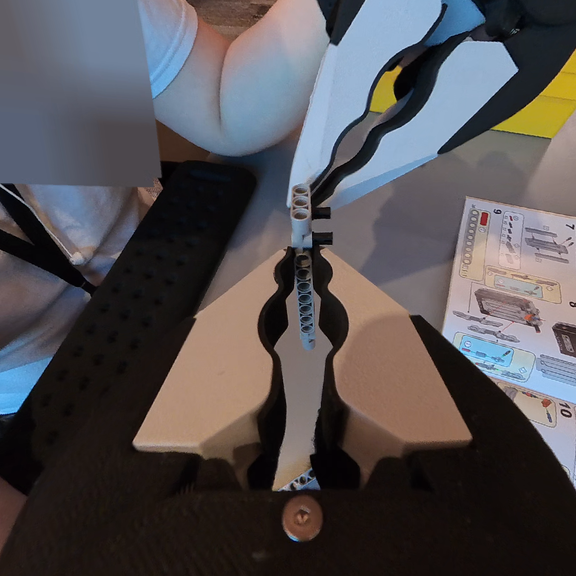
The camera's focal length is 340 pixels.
| the grey beam assembly at (303,296) depth value | 0.154m |
| camera range to pixel (539,108) | 0.336m |
| pixel (232,97) camera range | 0.329m |
| d(the black perforated strip at (148,291), the grey beam assembly at (303,296)) | 0.221m |
| pixel (395,164) distance from lens | 0.139m |
| measured distance pixel (350,40) to pixel (395,164) | 0.048m |
| the black perforated strip at (148,291) z distance from camera | 0.328m |
| farthest of pixel (350,40) and pixel (107,298) | pixel (107,298) |
